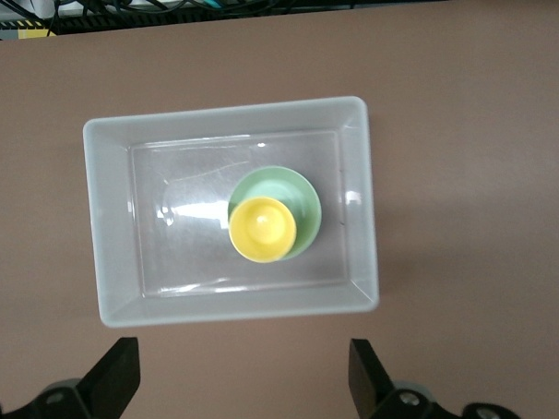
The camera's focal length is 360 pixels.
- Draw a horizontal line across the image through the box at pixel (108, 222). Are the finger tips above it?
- No.
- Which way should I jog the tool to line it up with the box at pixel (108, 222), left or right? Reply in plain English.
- Left, that's it.
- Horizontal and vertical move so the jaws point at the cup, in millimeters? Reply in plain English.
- 4 mm right and 35 mm up, roughly.
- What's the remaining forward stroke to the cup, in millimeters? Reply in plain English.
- Looks like 252 mm.
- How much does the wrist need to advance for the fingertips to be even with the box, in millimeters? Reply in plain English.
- I'd say 283 mm.
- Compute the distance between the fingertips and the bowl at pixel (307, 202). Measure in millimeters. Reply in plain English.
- 328 mm.
